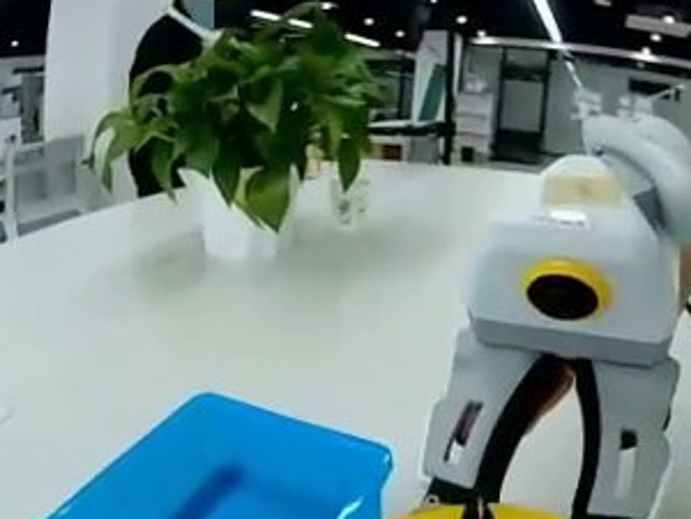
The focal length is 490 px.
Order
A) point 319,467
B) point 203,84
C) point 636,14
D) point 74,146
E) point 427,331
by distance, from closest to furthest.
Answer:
point 319,467 < point 427,331 < point 203,84 < point 74,146 < point 636,14

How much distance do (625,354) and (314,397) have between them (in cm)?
25.0

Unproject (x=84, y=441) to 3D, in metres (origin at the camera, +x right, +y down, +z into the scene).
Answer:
(-0.195, 0.121, 0.295)

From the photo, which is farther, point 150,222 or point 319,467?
point 150,222

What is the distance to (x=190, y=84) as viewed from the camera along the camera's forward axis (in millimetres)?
545

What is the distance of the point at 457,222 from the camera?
0.882 metres

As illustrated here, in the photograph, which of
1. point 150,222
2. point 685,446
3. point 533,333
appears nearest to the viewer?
point 533,333

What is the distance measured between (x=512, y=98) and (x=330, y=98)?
5289mm

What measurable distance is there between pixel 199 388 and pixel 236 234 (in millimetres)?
321

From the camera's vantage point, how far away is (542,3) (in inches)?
185.02

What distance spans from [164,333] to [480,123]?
547.1cm

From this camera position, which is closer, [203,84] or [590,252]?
[590,252]

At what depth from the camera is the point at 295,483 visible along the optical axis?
0.812ft

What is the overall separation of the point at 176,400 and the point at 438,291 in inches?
12.67

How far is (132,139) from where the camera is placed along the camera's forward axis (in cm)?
54.0

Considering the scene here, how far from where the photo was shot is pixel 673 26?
4265 millimetres

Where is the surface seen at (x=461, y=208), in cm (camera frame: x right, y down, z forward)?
(24.4, -10.9, 100.8)

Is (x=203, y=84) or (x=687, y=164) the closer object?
(x=687, y=164)

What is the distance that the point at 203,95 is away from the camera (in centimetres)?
54.4

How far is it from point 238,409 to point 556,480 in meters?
0.191

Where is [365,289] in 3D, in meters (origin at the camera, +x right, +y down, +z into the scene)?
(0.022, 0.034, 0.561)

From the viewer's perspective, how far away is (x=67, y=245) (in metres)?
0.772

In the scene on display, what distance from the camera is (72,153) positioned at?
238.3 cm
